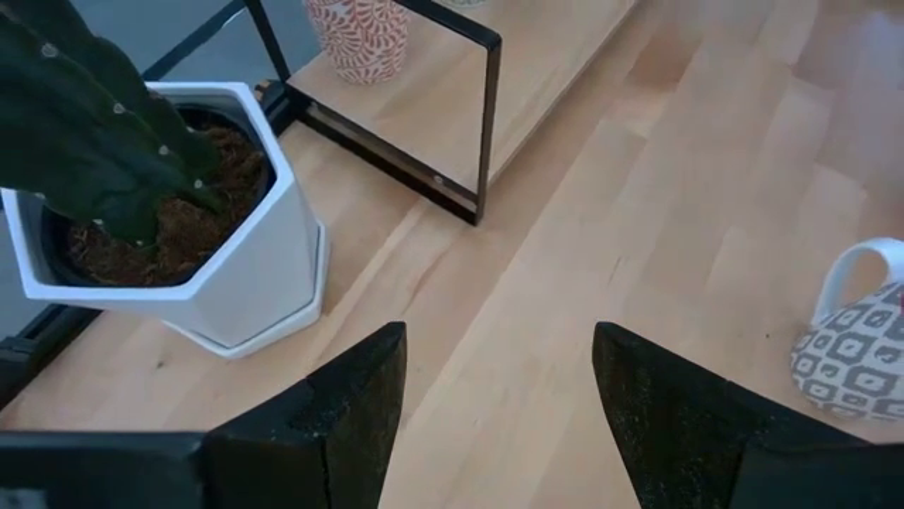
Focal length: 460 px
| pre-approach gripper alignment for the grey-patterned mug (meters; use signs: + is right and up) | +0.228, -0.092 |
| fingers to the grey-patterned mug forward along the approach axis (meters) | 0.143 |
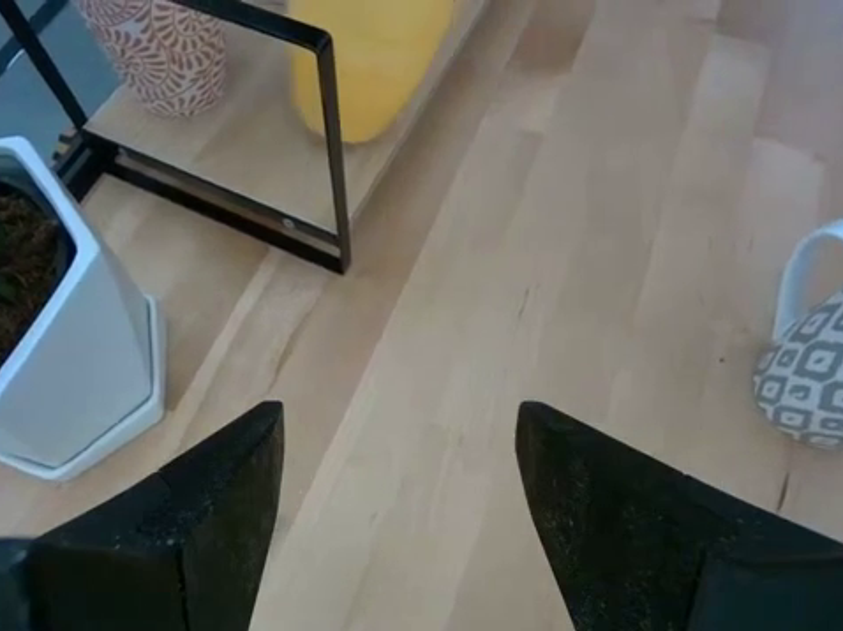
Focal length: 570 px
| fingers to the grey-patterned mug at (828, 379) forward along the approach axis (meters) | 0.151 |
